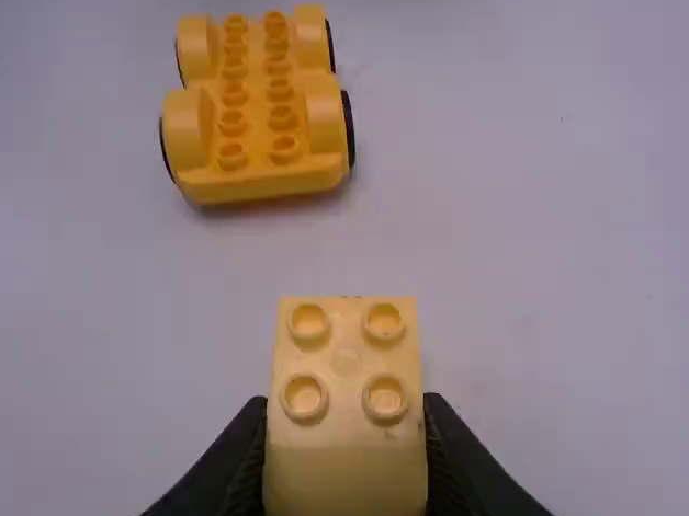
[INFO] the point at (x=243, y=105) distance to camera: 6 inches.
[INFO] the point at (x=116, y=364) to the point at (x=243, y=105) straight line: 4 inches.
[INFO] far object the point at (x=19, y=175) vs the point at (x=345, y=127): The point at (x=19, y=175).
